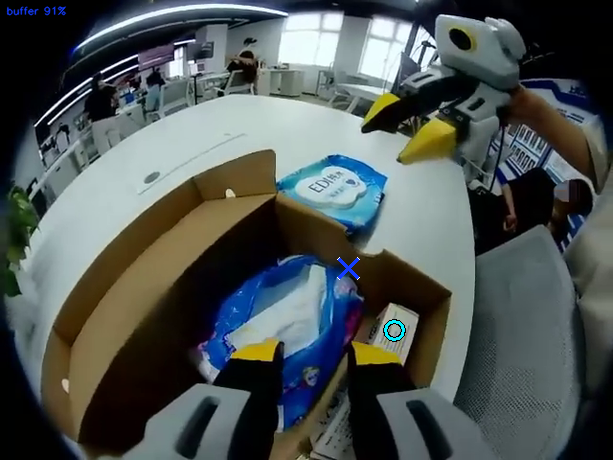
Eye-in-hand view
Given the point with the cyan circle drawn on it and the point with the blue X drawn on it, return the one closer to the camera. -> The point with the cyan circle drawn on it
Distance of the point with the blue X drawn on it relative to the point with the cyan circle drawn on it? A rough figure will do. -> 0.06 m
